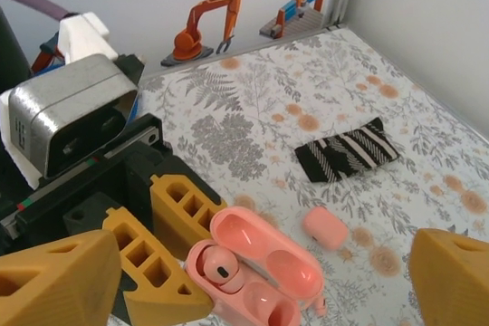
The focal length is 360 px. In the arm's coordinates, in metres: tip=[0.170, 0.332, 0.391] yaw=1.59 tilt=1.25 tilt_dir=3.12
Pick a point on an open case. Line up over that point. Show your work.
Open case: pixel (271, 282)
Spot straight below the gripper: below the image
Gap right in the image ≈ 0.011 m
Gap up in the image ≈ 0.023 m
Image right, in the arm's axes = (cos(yaw), sin(yaw)) = (cos(1.59), sin(1.59)) = (-0.019, 1.000)
Image up, in the arm's axes = (-sin(yaw), cos(yaw)) = (-1.000, -0.019)
Move = gap right × image right + gap up × image up = 0.011 × (-0.019, 1.000) + 0.023 × (-1.000, -0.019) = (-0.023, 0.011) m
New position = tip + move = (0.170, 0.332) + (-0.023, 0.011) = (0.147, 0.343) m
Length of the move = √((-0.023)² + 0.011²) = 0.025 m
Already lined up (within 0.02 m)? 0.025 ≥ 0.02, so no
